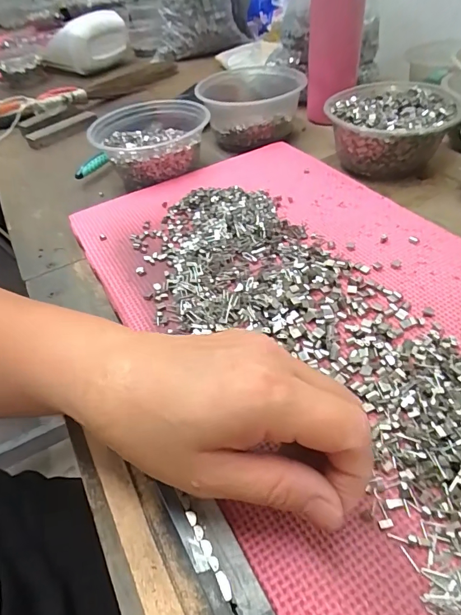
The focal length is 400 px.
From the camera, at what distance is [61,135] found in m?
0.63

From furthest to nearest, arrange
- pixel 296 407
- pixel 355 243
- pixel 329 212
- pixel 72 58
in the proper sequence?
1. pixel 72 58
2. pixel 329 212
3. pixel 355 243
4. pixel 296 407

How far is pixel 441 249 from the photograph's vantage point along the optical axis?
323 mm

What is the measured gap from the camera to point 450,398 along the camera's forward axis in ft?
0.72

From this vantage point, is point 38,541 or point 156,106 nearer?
point 38,541

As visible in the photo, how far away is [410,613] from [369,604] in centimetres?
1.6

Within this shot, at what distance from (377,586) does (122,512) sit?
0.13m

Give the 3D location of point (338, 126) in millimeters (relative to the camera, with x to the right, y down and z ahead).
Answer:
(113, -188, 425)

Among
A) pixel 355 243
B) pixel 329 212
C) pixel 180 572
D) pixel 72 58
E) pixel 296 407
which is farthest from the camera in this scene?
pixel 72 58

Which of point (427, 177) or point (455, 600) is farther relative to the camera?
point (427, 177)

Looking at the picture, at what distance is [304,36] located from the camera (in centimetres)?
54.3

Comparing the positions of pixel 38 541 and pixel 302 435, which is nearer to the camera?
pixel 302 435

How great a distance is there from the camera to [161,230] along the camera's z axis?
375 mm

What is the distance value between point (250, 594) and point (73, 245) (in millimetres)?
344

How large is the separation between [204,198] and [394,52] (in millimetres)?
564

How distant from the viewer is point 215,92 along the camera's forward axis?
0.54 metres

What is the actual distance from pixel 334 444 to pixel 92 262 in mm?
287

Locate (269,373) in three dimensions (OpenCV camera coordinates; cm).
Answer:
(1.5, 2.5, 14.9)

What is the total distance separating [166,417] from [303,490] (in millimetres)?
61

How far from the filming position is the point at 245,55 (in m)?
0.79

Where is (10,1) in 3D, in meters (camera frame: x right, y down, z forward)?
(-0.735, -1.022, 1.371)

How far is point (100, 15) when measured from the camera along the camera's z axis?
2.815ft

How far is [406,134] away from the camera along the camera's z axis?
1.246 ft
